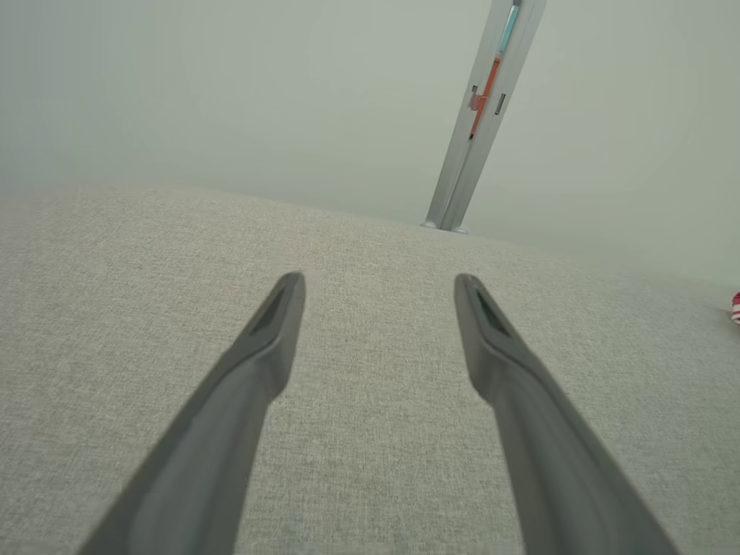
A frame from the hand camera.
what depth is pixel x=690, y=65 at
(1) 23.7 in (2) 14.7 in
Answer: 1
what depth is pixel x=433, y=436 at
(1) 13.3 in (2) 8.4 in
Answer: 2
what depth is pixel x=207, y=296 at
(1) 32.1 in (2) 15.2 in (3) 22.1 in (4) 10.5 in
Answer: 4
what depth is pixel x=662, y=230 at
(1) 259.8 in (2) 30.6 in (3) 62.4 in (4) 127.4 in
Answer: 2
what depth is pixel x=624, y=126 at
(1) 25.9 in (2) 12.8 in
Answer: 1
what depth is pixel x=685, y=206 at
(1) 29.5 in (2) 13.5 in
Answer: 1
